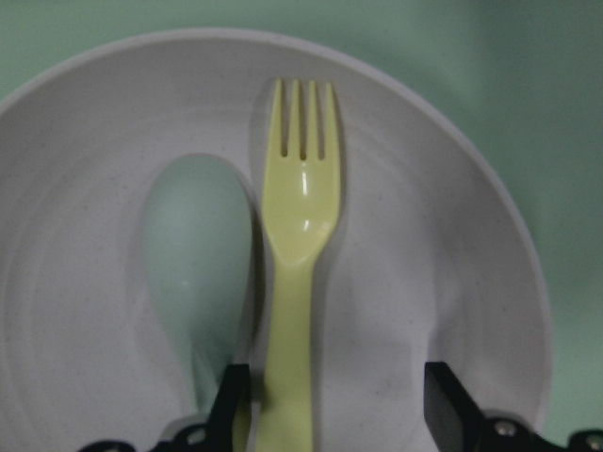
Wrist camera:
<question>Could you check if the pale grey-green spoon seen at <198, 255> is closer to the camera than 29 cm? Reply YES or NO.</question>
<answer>YES</answer>
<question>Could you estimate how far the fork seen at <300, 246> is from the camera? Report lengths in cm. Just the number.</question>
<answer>14.2</answer>
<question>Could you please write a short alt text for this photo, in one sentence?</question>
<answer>A robot gripper reaches over a pale round dish with a yellow fork and a grey-green spoon in it.</answer>
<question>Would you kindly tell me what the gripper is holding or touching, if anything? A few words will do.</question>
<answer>Nothing clearly held; one finger is close to the cutlery</answer>
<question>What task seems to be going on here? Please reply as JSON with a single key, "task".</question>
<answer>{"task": "picking up or placing cutlery in a round dish"}</answer>
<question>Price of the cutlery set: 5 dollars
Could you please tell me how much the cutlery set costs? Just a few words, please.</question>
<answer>5 dollars</answer>
